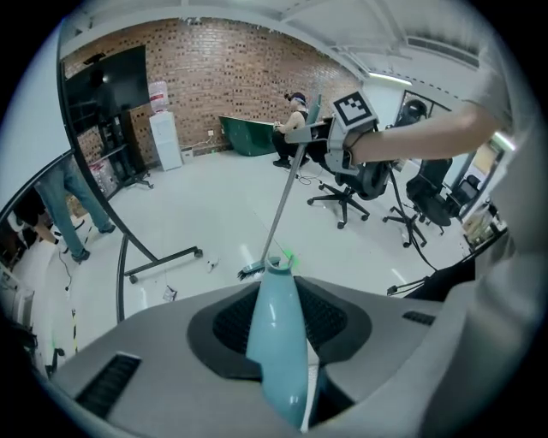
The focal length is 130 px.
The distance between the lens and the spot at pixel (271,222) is 42.1 inches.
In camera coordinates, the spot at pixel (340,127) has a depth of 7.2 inches.
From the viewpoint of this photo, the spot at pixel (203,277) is 27.1 inches away.
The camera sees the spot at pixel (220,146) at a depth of 85.1 inches.
